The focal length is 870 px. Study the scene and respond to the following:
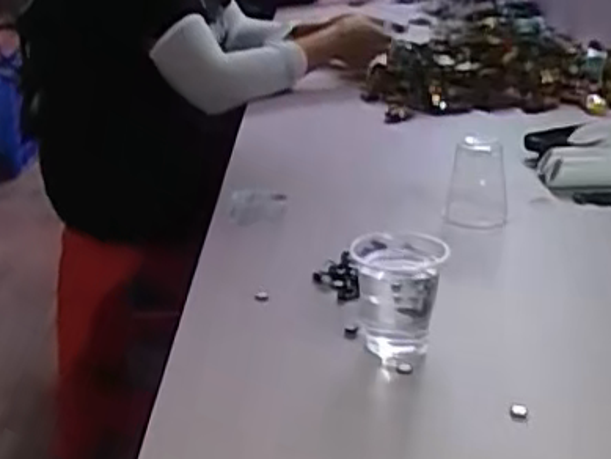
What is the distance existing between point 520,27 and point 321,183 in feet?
1.409

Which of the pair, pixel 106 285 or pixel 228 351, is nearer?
pixel 228 351

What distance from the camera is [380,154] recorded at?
1.005 m

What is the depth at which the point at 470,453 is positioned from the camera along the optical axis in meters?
0.612

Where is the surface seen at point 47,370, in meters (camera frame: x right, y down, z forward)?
(-0.556, 0.303, 1.876)

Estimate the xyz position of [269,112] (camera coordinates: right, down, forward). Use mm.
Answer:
(-49, -160, 1197)

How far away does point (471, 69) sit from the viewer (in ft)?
3.974

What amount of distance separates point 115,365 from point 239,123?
544 mm

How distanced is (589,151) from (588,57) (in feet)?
1.086

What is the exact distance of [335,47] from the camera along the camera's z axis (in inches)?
52.66

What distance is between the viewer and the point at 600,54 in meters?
1.184

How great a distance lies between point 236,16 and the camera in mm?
1591

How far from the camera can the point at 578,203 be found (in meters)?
0.851

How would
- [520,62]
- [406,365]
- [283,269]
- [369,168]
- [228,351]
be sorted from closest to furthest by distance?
[406,365] → [228,351] → [283,269] → [369,168] → [520,62]

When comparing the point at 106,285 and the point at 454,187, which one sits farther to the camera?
the point at 106,285

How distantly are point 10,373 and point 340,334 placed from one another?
1.446 m

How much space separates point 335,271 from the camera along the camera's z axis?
699 millimetres

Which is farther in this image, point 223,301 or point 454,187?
point 454,187

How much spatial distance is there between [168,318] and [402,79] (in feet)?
1.796

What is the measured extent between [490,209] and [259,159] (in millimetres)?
446

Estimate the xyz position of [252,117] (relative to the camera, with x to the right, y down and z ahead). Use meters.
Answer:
(-0.075, -0.157, 1.224)

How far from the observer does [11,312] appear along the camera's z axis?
2135 millimetres

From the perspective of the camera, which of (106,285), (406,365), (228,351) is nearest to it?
(406,365)
